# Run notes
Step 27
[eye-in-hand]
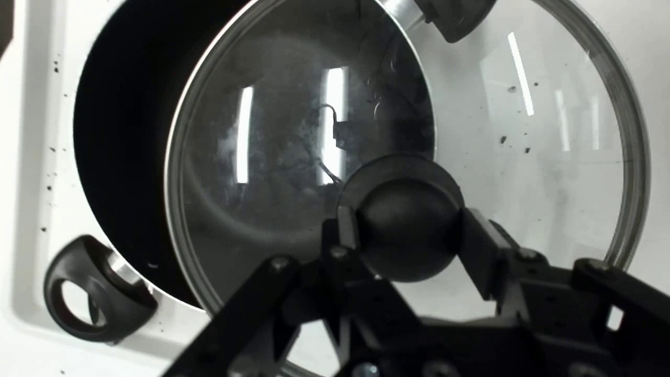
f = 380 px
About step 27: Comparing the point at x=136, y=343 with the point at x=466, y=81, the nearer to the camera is the point at x=466, y=81.
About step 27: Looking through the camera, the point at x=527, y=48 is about 32.3 cm away.
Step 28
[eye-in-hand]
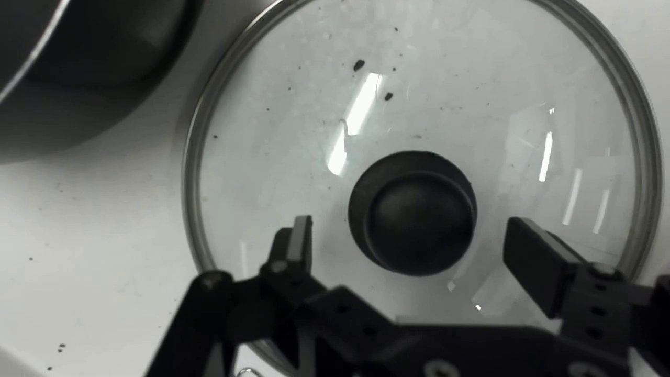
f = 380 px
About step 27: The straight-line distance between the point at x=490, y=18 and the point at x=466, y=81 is 5.3 cm.
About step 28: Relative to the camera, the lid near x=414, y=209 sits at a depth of 17.5 cm.
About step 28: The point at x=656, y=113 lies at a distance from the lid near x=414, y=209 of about 14.3 cm.
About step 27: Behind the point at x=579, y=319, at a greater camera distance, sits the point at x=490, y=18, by 23.0 cm.
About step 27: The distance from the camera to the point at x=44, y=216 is 40.2 cm.
